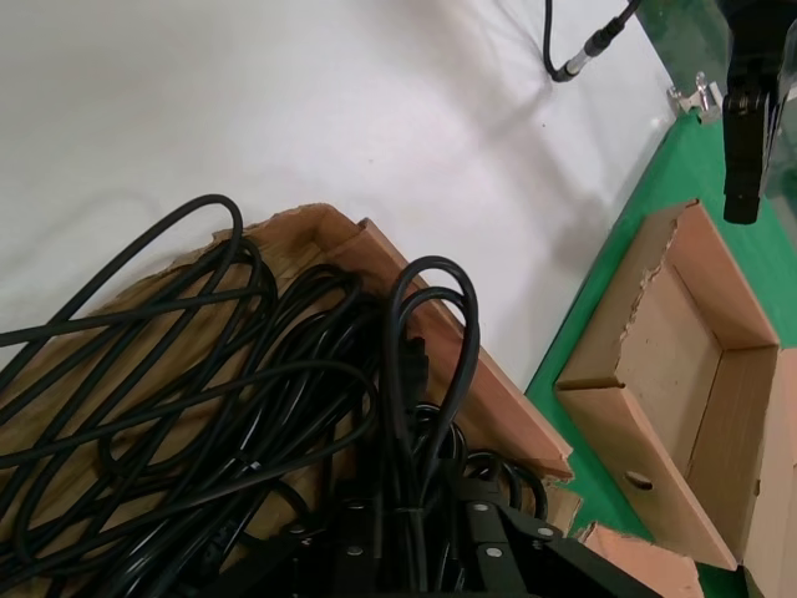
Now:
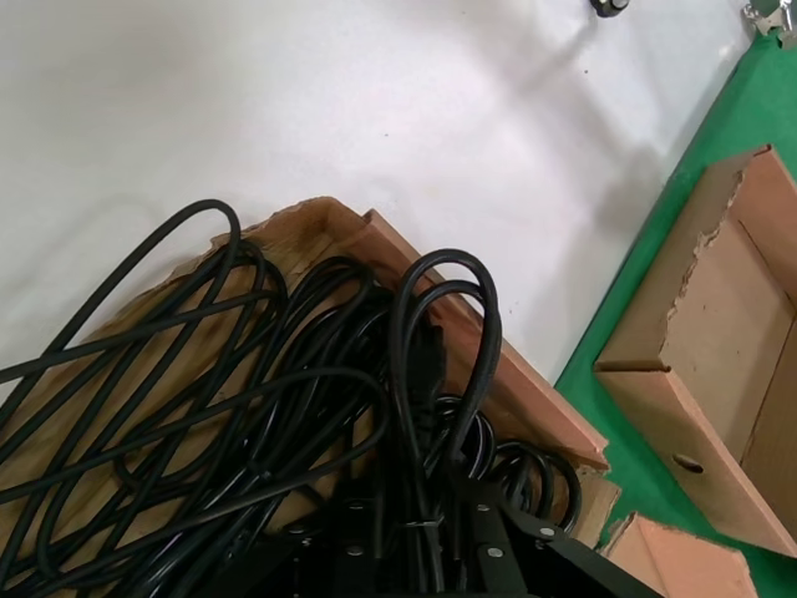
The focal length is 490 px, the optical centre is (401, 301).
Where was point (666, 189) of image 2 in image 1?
[613, 234]
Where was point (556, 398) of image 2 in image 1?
[527, 405]
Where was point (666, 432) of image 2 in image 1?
[620, 449]
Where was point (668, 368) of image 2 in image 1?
[622, 384]
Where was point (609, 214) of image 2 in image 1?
[564, 251]
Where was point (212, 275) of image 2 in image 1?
[211, 269]
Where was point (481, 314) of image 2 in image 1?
[462, 322]
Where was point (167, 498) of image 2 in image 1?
[148, 492]
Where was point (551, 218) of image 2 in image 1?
[514, 250]
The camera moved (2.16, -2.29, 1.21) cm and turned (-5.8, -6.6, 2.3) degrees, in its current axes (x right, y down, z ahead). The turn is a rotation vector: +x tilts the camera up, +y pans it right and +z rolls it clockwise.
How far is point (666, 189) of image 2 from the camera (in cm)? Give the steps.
Match in image 1: (613, 234)
Lens distortion: small
Corrected for the turn = (613, 234) rotated by (5.8, 6.6, -2.3) degrees = (685, 166)
Disparity in y = 166 - 189 = -23 px
Pixels from centre = 166 - 301 = -135 px
Depth = (focal length × move down - pixels from centre × move ahead) / disparity = (490 × (-2.29) - (-135) × 1.21) / (-23) = (-1122.1 - (-163.35)) / (-23) = -958.75 / (-23) = 41.7 cm
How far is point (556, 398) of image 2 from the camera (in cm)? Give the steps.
Match in image 1: (527, 405)
Lens distortion: small
Corrected for the turn = (527, 405) rotated by (5.8, 6.6, -2.3) degrees = (590, 351)
Disparity in y = 351 - 398 = -47 px
Pixels from centre = 351 - 301 = 50 px
Depth = (focal length × move down - pixels from centre × move ahead) / disparity = (490 × (-2.29) - 50 × 1.21) / (-47) = (-1122.1 - 60.5) / (-47) = -1182.6 / (-47) = 25.2 cm
